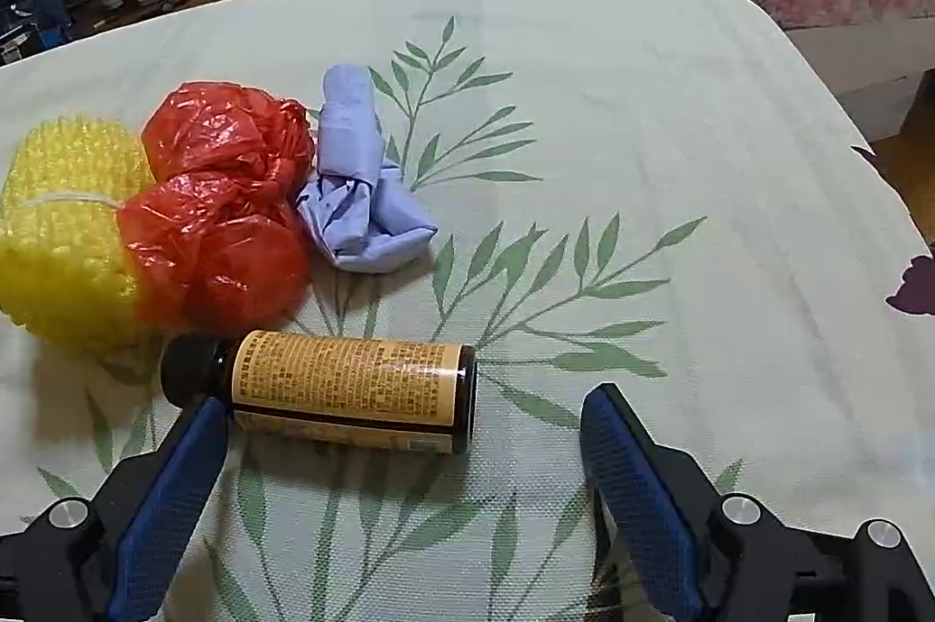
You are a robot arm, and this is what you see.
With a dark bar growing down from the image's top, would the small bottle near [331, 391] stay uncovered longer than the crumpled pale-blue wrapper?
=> yes
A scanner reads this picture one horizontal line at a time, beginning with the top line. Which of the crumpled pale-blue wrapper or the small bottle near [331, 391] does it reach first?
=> the crumpled pale-blue wrapper
